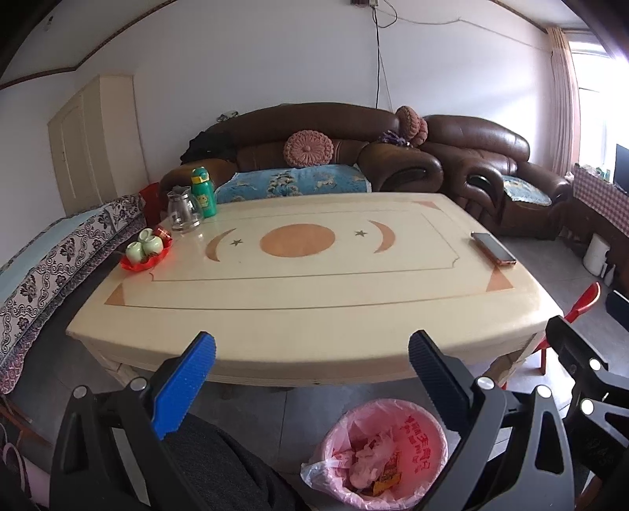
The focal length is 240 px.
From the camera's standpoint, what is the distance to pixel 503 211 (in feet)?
4.244

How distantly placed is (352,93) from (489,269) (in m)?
1.936

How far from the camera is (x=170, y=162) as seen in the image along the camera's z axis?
2.098 meters

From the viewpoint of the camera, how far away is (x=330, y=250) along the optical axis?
2.011 feet

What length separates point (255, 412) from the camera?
691mm

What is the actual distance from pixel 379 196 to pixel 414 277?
0.536 m

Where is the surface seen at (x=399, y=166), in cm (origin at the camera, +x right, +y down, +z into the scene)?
(51.0, -57.5, 125.3)

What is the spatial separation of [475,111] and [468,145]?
505 millimetres

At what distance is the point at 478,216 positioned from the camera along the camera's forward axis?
1402 millimetres

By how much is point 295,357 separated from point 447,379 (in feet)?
1.017

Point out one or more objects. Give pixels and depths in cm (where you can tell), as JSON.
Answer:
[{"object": "yellow snack wrapper", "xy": [386, 480]}, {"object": "green bottle", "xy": [203, 192], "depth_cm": 82.9}, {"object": "phone", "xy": [493, 248], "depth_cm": 53.6}, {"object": "glass jug", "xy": [182, 207]}, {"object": "cream table", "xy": [314, 306], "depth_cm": 45.1}, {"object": "pink bag", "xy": [424, 431], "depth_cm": 40.1}]

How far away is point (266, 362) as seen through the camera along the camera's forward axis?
1.171 feet

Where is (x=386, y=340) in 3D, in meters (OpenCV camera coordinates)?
(0.123, 0.125, 0.371)

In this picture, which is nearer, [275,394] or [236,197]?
[275,394]

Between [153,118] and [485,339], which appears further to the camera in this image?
[153,118]

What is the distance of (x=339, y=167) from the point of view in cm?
153.4

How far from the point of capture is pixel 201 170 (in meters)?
0.800

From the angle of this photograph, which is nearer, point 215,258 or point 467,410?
point 467,410
